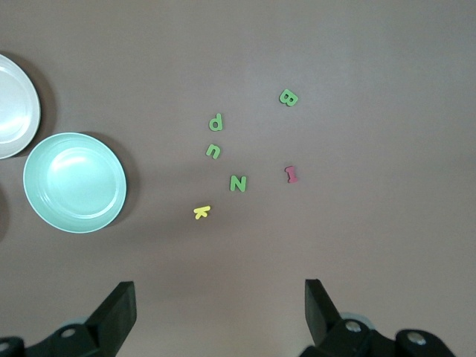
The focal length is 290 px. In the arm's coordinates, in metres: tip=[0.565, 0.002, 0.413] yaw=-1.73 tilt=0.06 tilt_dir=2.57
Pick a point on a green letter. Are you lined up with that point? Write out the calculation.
Green letter: at (235, 182)
Where the gripper would land: (236, 174)
Offset right in the picture ≈ -0.003 m
Offset up in the picture ≈ -0.016 m
Picture right, in the arm's axes = (cos(yaw), sin(yaw)) = (cos(-1.73), sin(-1.73)) = (-0.159, -0.987)
Picture up, in the arm's axes = (-sin(yaw), cos(yaw)) = (0.987, -0.159)
Move = offset right × picture right + offset up × picture up = -0.003 × (-0.159, -0.987) + (-0.016) × (0.987, -0.159) = (-0.015, 0.006) m
New position = tip + move = (0.565, 0.002) + (-0.015, 0.006) = (0.550, 0.008) m
Distance to move = √((-0.015)² + 0.006²) = 0.016 m
Lined up (within 0.02 m)? 0.016 < 0.02, so yes
